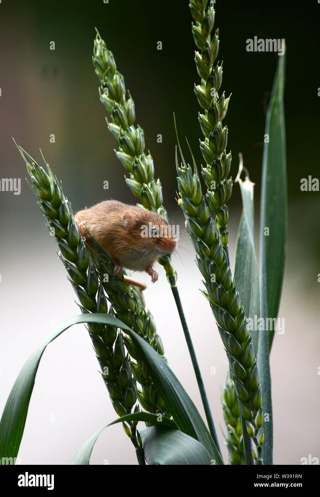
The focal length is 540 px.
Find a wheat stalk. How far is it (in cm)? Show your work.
Location: (223, 299)
Edges: (180, 150), (260, 461)
Size in the image = √((260 - 180)² + (461 - 150)²) = 321 px
Actual size ≈ 11.0 cm
Depth = focal length · actual size / size in the image = 540 · 11.0 / 321 = 18.5 cm
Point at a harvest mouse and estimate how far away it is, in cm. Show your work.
Location: (127, 235)
Edges: (76, 213), (170, 253)
Size in the image = √((170 - 76)² + (253 - 213)²) = 102 px
Actual size ≈ 5.0 cm
Depth = focal length · actual size / size in the image = 540 · 5.0 / 102 = 26.5 cm
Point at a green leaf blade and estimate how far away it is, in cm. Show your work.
Location: (273, 240)
Edges: (267, 463), (279, 58)
Size in the image = √((279 - 267)² + (463 - 58)²) = 405 px
Actual size ≈ 16.4 cm
Depth = focal length · actual size / size in the image = 540 · 16.4 / 405 = 21.9 cm
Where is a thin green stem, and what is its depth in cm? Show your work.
Location: (195, 363)
Edges: (171, 276), (220, 452)
Size in the image = √((220 - 171)² + (452 - 276)²) = 183 px
Actual size ≈ 6.9 cm
Depth = focal length · actual size / size in the image = 540 · 6.9 / 183 = 20.4 cm
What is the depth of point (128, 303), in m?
0.197
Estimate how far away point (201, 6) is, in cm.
18.6
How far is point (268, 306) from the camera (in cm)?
21.6
